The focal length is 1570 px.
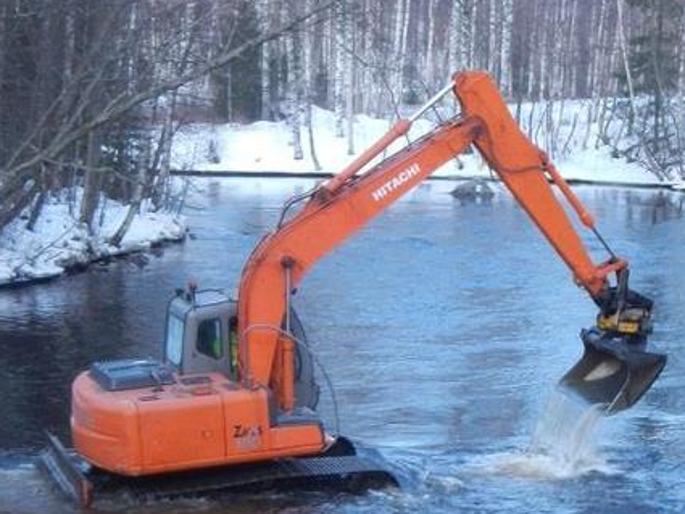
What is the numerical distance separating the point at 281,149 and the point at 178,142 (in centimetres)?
743

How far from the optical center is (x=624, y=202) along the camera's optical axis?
50826 mm

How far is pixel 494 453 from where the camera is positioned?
1452 centimetres

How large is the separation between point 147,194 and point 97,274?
25.6 feet

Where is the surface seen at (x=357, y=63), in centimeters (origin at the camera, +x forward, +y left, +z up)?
(6480, -62, 787)

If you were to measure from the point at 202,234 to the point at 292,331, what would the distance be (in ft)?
83.5

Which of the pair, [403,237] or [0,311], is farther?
[403,237]

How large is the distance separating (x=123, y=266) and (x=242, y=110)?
38.2m

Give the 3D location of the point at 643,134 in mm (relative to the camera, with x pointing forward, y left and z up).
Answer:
(64230, -12395, 5075)

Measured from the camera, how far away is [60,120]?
75.6 feet

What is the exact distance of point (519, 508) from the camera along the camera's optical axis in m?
12.5

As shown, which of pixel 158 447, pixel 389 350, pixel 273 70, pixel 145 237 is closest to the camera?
pixel 158 447

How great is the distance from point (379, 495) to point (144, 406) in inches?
84.8

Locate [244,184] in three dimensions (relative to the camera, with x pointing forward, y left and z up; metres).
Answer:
(57.67, 3.51, 2.61)

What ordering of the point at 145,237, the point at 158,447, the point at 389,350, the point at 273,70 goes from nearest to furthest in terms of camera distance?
the point at 158,447 < the point at 389,350 < the point at 145,237 < the point at 273,70

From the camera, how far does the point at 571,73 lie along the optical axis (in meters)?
72.9

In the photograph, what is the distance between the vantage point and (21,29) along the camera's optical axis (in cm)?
2477

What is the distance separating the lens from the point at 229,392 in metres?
12.2

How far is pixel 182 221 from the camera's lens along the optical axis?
3870 centimetres

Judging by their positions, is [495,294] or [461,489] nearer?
[461,489]

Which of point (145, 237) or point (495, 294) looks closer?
point (495, 294)

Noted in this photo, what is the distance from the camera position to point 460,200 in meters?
49.2

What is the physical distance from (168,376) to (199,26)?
10.2m
